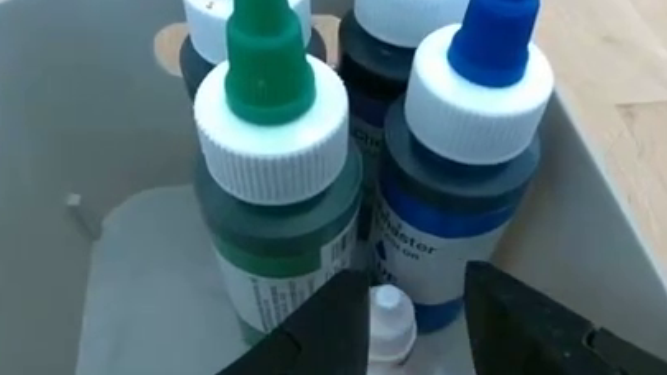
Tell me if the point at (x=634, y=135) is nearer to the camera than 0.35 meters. Yes
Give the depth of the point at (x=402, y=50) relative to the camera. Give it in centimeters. ~12.7 centimeters
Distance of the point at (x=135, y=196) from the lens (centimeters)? ~19.9 centimeters
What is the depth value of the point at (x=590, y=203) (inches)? ~4.4 inches
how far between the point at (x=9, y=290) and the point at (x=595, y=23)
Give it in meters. ~0.282 meters
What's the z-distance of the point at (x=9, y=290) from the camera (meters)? ~0.134 meters
